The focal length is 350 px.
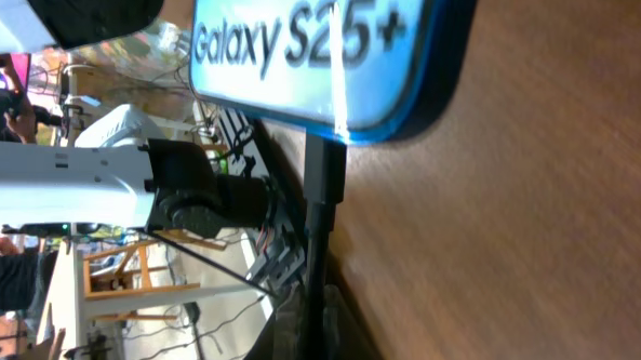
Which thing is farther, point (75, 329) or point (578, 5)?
point (75, 329)

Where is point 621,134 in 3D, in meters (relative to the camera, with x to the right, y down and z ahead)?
(0.181, -0.027, 0.211)

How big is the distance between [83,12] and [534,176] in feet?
0.954

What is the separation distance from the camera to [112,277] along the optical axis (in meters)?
2.789

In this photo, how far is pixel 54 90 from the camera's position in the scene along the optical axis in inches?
85.55

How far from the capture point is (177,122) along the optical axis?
2672 millimetres

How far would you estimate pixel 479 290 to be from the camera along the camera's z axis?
10.36 inches

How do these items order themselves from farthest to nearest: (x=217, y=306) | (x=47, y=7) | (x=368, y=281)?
(x=217, y=306) > (x=368, y=281) > (x=47, y=7)

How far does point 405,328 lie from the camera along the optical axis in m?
0.305

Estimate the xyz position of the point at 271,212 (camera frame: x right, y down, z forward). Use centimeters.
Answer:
(-5.5, 3.7, 40.1)

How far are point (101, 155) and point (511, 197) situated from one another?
1.084 ft

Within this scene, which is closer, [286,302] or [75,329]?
[286,302]

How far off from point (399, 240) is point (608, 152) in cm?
16.5

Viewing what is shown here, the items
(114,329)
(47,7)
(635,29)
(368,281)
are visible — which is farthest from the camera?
(114,329)

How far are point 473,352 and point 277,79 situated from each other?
0.909 feet

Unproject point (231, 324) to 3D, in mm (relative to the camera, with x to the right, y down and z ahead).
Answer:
(-522, 853, 2070)

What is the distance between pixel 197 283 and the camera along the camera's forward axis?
2505 millimetres

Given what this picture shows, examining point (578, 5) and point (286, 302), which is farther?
point (578, 5)

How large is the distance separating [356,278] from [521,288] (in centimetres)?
15.2

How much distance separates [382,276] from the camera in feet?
1.077

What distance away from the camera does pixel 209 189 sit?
336 millimetres

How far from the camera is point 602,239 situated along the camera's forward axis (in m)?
0.213

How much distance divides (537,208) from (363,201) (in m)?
0.155
